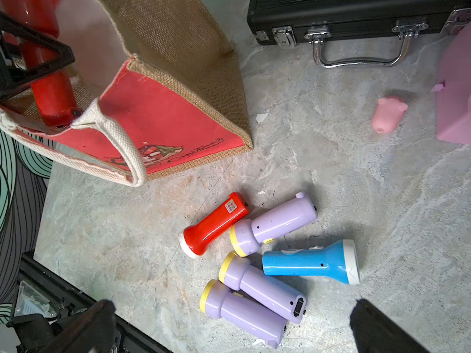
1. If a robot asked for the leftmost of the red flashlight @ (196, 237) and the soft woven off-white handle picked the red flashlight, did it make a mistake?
Yes.
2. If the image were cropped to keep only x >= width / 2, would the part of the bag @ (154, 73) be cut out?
Yes.
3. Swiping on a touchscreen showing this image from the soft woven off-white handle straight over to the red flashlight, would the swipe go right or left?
Right.
